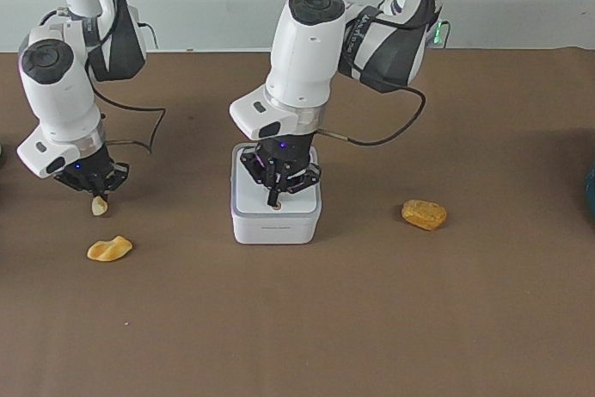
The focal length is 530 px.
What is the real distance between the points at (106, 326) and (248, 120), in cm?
43.8
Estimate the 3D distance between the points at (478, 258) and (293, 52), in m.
0.557
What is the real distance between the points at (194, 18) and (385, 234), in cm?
126.8
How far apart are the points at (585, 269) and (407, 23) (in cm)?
60.0
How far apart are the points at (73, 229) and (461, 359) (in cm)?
70.2
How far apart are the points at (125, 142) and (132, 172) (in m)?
0.077
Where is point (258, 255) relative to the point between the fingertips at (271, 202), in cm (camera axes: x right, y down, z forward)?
-2.2, 10.1, 7.4
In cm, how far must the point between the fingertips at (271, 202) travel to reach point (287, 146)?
15.9
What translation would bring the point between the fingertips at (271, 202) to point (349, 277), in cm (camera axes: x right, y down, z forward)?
13.8, 13.6, 5.3
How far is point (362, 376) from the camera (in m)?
0.826
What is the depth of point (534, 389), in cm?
82.0
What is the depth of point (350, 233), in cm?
97.0
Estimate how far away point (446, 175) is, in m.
1.045
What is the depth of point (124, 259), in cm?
93.0
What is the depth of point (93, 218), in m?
0.979
